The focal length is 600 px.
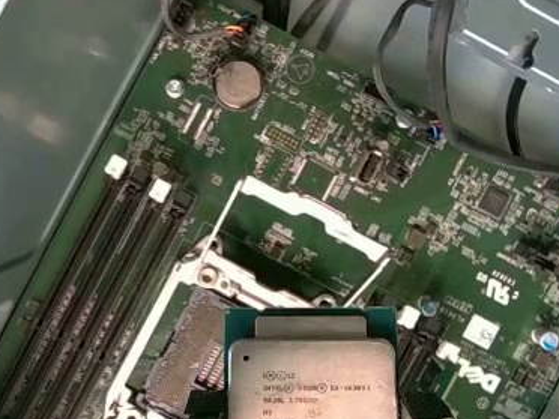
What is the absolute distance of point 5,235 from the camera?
20.5 cm

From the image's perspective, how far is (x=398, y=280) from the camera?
0.866 ft

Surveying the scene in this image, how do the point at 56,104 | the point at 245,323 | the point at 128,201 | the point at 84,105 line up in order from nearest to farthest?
the point at 245,323 → the point at 56,104 → the point at 84,105 → the point at 128,201

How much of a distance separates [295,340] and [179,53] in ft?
0.492

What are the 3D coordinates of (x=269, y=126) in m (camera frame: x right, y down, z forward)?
(-0.004, -0.036, 0.256)

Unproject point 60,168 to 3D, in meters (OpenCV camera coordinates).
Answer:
(-0.084, -0.016, 0.226)

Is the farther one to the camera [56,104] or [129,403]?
[129,403]

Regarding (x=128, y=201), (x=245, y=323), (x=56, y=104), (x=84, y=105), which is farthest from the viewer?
(x=128, y=201)

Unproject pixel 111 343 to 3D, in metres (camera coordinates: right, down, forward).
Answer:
(-0.073, 0.058, 0.261)

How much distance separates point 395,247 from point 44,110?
15.6 centimetres

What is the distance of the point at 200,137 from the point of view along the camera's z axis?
25.6cm

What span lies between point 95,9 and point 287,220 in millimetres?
124

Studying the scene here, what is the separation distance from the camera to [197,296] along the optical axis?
26.0 centimetres

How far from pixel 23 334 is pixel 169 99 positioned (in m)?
0.121

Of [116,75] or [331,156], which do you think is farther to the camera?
[331,156]

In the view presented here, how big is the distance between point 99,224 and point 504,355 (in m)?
0.186

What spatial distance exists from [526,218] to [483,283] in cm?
3.4

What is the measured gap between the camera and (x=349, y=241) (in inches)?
10.26

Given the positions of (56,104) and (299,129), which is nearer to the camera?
(56,104)

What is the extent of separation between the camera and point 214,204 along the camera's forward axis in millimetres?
259

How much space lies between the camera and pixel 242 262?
261 mm

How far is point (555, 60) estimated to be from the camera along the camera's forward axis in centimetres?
17.6

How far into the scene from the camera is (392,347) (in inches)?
5.88
